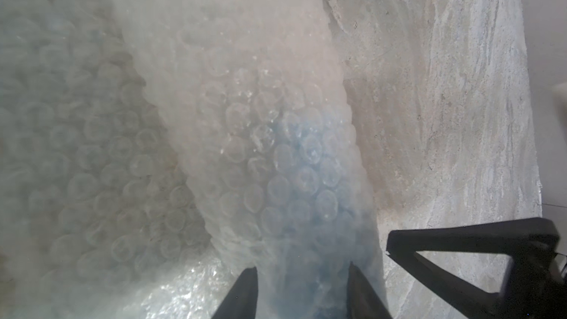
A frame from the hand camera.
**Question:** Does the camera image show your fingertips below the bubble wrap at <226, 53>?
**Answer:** Yep

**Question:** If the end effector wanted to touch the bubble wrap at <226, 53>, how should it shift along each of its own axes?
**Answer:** 3.0 centimetres left; 6.9 centimetres up; 3.3 centimetres forward

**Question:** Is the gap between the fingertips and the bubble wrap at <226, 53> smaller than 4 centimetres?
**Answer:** Nope

